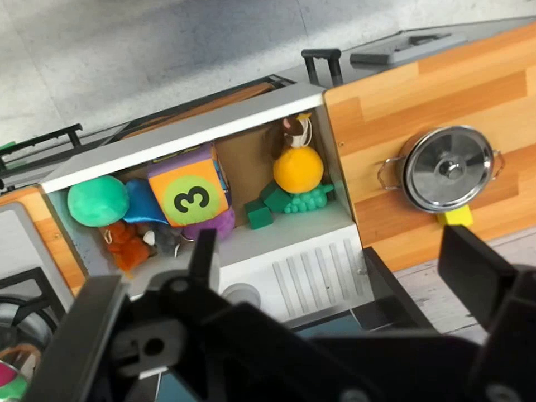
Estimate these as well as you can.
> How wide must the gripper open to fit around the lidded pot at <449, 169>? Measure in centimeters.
around 9.7 centimeters
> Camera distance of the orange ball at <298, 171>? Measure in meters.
around 0.487 meters
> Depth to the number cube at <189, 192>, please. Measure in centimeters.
around 46.3 centimeters
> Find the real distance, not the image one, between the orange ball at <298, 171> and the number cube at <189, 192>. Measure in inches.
around 5.1 inches
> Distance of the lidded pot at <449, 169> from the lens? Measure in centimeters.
around 42.9 centimeters
